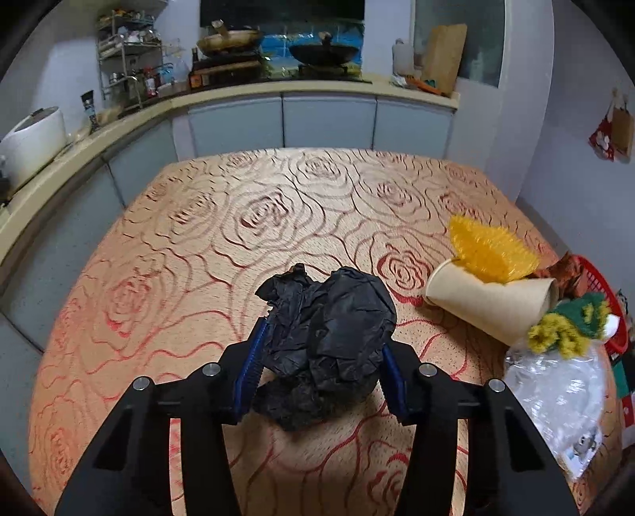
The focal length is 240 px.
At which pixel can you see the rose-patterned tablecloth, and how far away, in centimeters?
(237, 222), 25.7 centimeters

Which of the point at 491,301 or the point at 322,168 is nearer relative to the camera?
the point at 491,301

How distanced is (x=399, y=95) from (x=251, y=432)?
1.068 meters

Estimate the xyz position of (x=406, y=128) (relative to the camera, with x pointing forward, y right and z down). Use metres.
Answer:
(0.867, 0.378, -0.568)

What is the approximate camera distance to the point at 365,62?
3.412ft

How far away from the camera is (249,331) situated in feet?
0.547

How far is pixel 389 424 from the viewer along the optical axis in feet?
0.397

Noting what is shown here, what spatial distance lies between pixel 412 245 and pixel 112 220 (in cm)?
62.6

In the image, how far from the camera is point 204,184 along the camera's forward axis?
0.323 meters

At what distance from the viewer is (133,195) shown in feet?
1.707

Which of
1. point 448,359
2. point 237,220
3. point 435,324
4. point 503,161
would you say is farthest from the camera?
point 503,161

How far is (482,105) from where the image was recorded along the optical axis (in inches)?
24.96

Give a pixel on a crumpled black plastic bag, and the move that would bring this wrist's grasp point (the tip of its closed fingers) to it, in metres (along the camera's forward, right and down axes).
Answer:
(329,341), offset (-0.042, 0.005, -0.006)

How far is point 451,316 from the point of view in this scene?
0.176 meters

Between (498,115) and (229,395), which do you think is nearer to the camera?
(229,395)

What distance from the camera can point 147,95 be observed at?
27.77 inches

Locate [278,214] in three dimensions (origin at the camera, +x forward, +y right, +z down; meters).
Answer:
(0.266, -0.043, -0.054)

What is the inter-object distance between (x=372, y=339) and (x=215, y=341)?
12.0 centimetres

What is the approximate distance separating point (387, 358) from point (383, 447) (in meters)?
0.078
